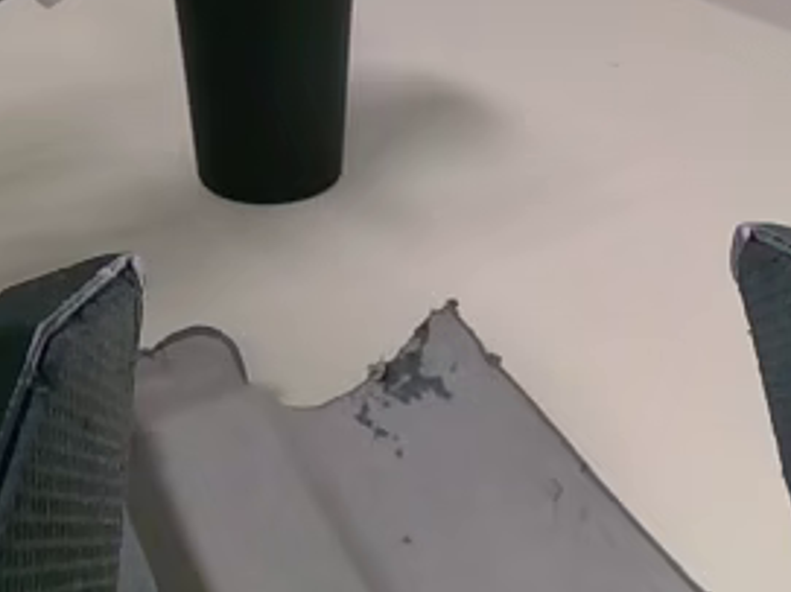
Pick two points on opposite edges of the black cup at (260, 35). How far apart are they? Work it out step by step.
Physical span ≈ 6.4 cm
Endpoints: (180, 28), (348, 44)
Span in pixels = √((348 − 180)² + (44 − 28)²) = 169 px
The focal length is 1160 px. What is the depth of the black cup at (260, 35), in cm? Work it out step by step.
Depth = focal length × physical span ÷ span in pixels = 1160 × 6.4 ÷ 169 = 43.9 cm
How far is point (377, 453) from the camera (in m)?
0.30
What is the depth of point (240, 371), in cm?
32.4
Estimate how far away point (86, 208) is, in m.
0.45
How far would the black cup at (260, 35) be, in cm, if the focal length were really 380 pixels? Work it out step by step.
Depth = focal length × physical span ÷ span in pixels = 380 × 6.4 ÷ 169 = 14.4 cm
